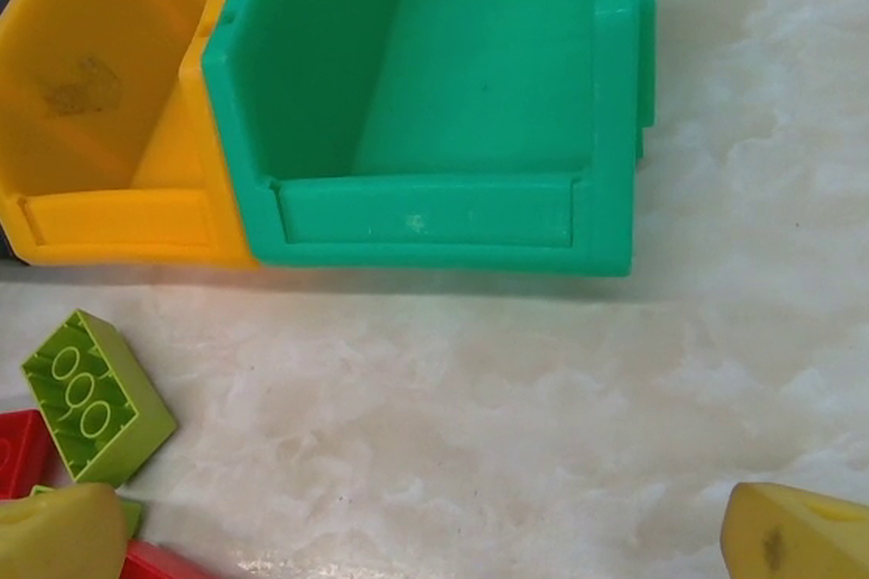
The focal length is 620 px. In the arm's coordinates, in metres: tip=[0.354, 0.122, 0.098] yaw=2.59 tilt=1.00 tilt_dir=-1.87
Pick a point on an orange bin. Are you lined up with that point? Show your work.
Orange bin: at (111, 223)
Where the gripper would land if lowered vertically: (541, 557)
Offset right in the image ≈ -0.142 m
Offset up in the image ≈ 0.117 m
Image right, in the arm's axes = (cos(yaw), sin(yaw)) = (cos(2.59), sin(2.59)) = (-0.852, 0.524)
Image up, in the arm's axes = (-sin(yaw), cos(yaw)) = (-0.524, -0.852)
Move = offset right * image right + offset up * image up = -0.142 * (-0.852, 0.524) + 0.117 * (-0.524, -0.852) = (0.060, -0.174) m
Target = tip + move = (0.354, 0.122) + (0.060, -0.174) = (0.414, -0.052) m
Distance to move = sqrt(0.060^2 + (-0.174)^2) = 0.184 m
Lined up (within 0.02 m)? 0.184 >= 0.02, so no
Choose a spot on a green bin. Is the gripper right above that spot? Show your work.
Green bin: at (436, 215)
Where the gripper would land if lowered vertically: (541, 557)
Offset right in the image ≈ -0.013 m
Offset up in the image ≈ 0.088 m
Image right, in the arm's axes = (cos(yaw), sin(yaw)) = (cos(2.59), sin(2.59)) = (-0.852, 0.524)
Image up, in the arm's axes = (-sin(yaw), cos(yaw)) = (-0.524, -0.852)
Move = offset right * image right + offset up * image up = -0.013 * (-0.852, 0.524) + 0.088 * (-0.524, -0.852) = (-0.035, -0.082) m
Target = tip + move = (0.354, 0.122) + (-0.035, -0.082) = (0.319, 0.040) m
Distance to move = sqrt((-0.035)^2 + (-0.082)^2) = 0.089 m
Lined up (within 0.02 m)? 0.089 >= 0.02, so no
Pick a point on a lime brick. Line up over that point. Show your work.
Lime brick: at (95, 394)
Where the gripper would land if lowered vertically: (541, 557)
Offset right in the image ≈ -0.151 m
Offset up in the image ≈ 0.057 m
Image right, in the arm's axes = (cos(yaw), sin(yaw)) = (cos(2.59), sin(2.59)) = (-0.852, 0.524)
Image up, in the arm's axes = (-sin(yaw), cos(yaw)) = (-0.524, -0.852)
Move = offset right * image right + offset up * image up = -0.151 * (-0.852, 0.524) + 0.057 * (-0.524, -0.852) = (0.099, -0.128) m
Target = tip + move = (0.354, 0.122) + (0.099, -0.128) = (0.453, -0.006) m
Distance to move = sqrt(0.099^2 + (-0.128)^2) = 0.162 m
Lined up before the move (within 0.02 m)? 0.162 >= 0.02, so no
